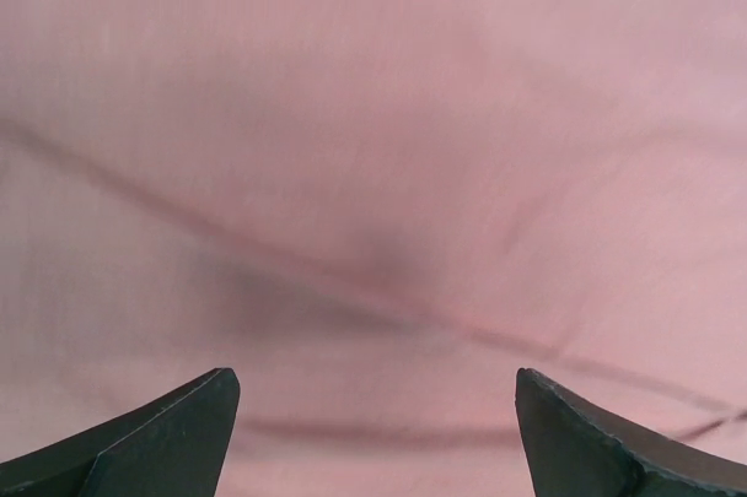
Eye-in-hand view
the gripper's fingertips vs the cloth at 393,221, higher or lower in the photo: Lower.
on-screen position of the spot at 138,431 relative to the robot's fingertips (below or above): Below.
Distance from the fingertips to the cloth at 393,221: 0.063 metres.
